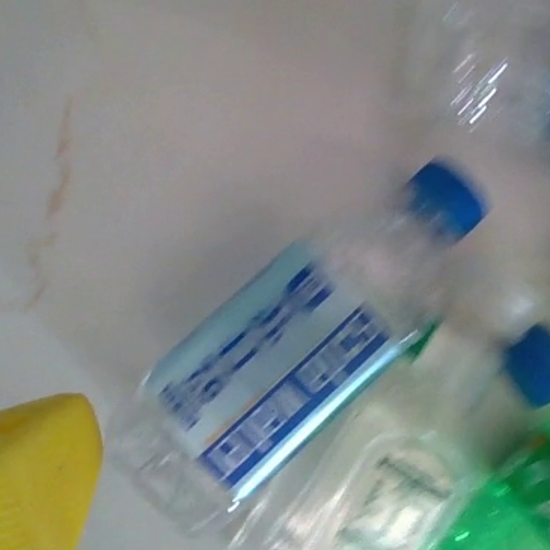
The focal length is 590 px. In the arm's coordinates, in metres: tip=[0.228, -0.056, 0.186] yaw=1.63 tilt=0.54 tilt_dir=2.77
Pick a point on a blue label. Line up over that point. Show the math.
Blue label: at (284, 363)
Spot straight below the gripper: (282, 320)
Error right in the picture: about 0.000 m
Error up in the picture: about -0.015 m
Picture right, in the arm's axes = (cos(yaw), sin(yaw)) = (cos(1.63), sin(1.63)) = (-0.059, 0.998)
Picture up, in the arm's axes = (-sin(yaw), cos(yaw)) = (-0.998, -0.059)
Move = error right * picture right + error up * picture up = 0.000 * (-0.059, 0.998) + (-0.015) * (-0.998, -0.059) = (0.015, 0.001) m
Goal = tip + move = (0.228, -0.056) + (0.015, 0.001) = (0.243, -0.055) m
Distance to move = sqrt(0.015^2 + 0.001^2) = 0.015 m
Lined up to begin with (within 0.02 m)? 0.015 < 0.02, so yes
